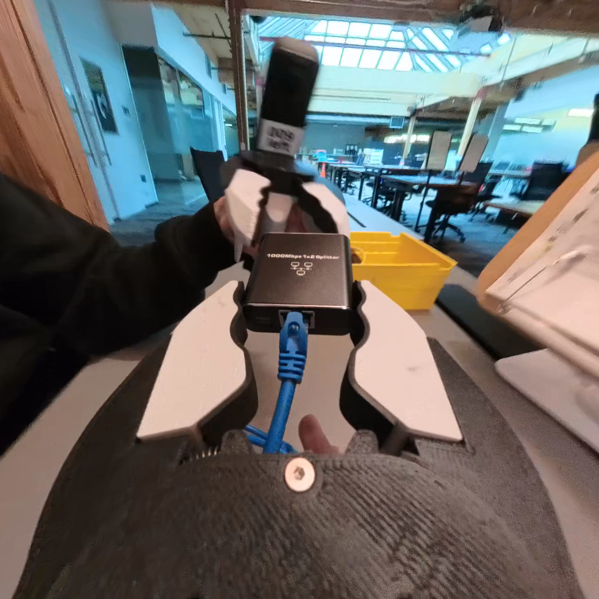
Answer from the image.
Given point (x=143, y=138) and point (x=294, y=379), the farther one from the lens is point (x=143, y=138).
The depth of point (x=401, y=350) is 8.4 cm.
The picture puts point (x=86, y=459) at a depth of 5.6 cm.
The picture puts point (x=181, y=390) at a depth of 7.1 cm.
